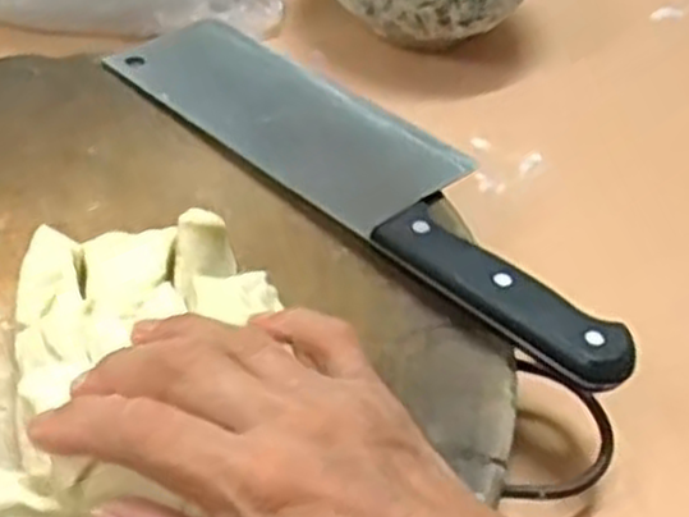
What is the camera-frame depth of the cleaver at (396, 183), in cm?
44.9
